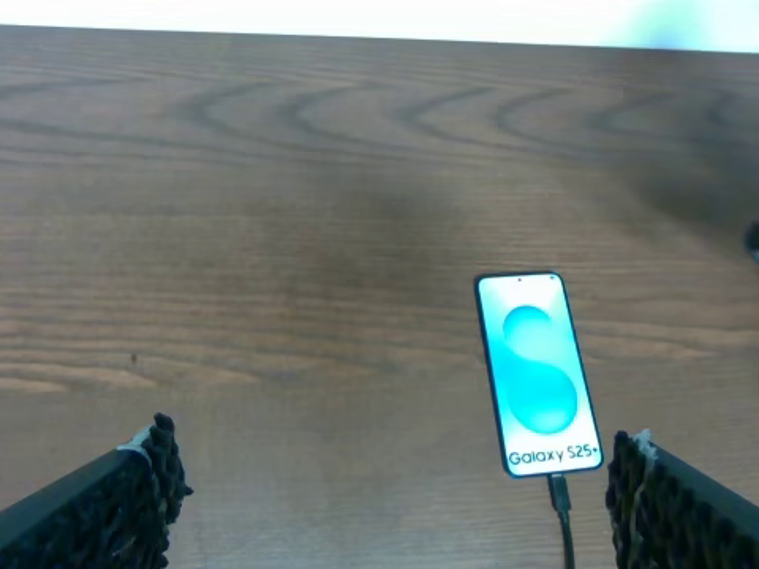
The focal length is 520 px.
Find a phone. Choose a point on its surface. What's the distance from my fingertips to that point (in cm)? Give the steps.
Where the fingertips would meet: at (395, 466), depth ~ 9.5 cm
Phone: at (549, 440), depth ~ 37.8 cm
Forward = object depth - fingertip depth = 37.8 - 9.5 = 28.3 cm
Right of the fingertips ~ 11.1 cm
Down from the fingertips ~ 8.1 cm
Total distance = sqrt(forward**2 + right**2 + down**2) = sqrt(28.3**2 + 11.1**2 + 8.1**2) = 31.5 cm
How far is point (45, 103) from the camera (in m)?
0.450
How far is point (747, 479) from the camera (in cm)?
39.2
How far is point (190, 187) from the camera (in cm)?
43.5
